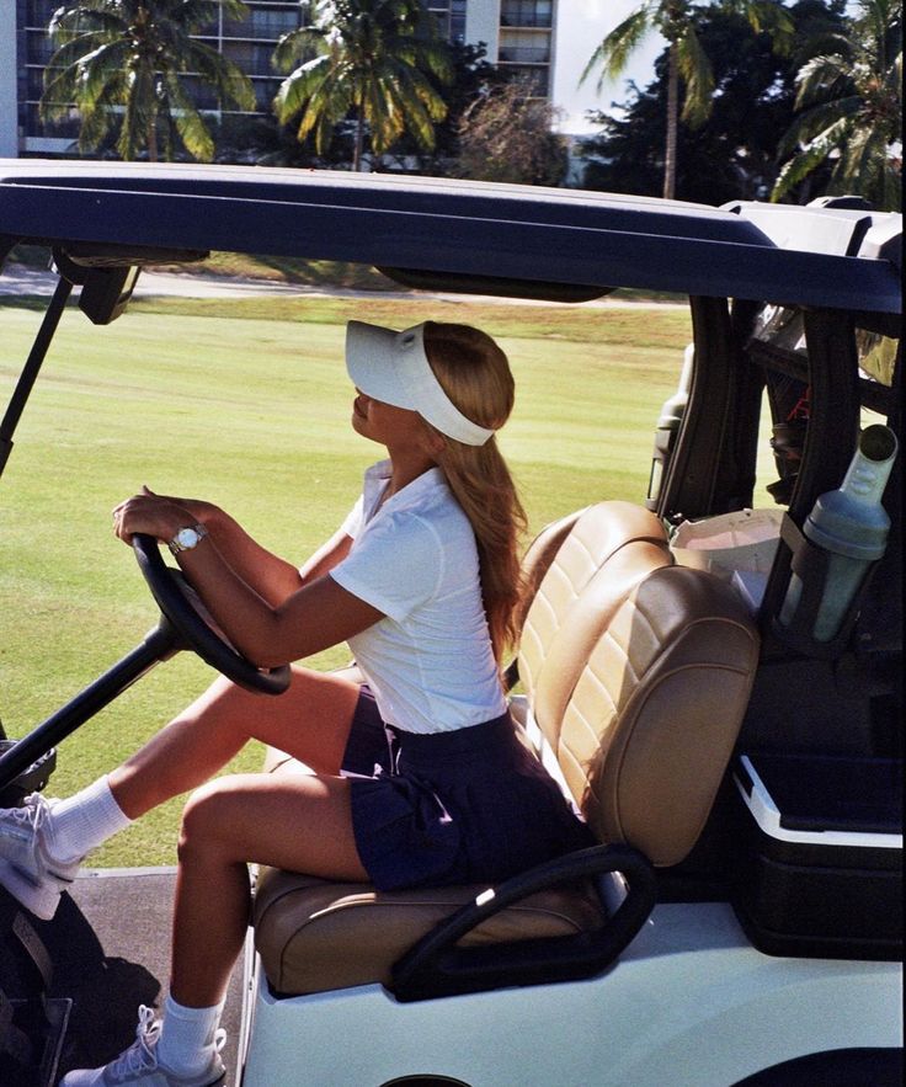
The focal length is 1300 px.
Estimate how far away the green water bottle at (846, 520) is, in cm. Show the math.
Endpoints: (886, 425), (785, 626)
Physical size ≈ 30.8 cm
Size in the image = √((886 - 785)² + (626 - 425)²) = 225 px
Distance = focal length × physical size / size in the image = 1300 × 30.8 / 225 = 178.0 cm
